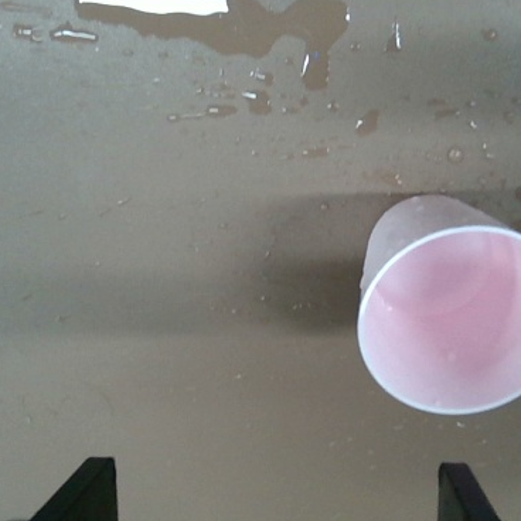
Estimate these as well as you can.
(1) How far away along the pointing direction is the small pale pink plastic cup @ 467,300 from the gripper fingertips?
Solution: 110 mm
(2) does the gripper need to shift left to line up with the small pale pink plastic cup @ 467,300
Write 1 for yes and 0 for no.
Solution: 0
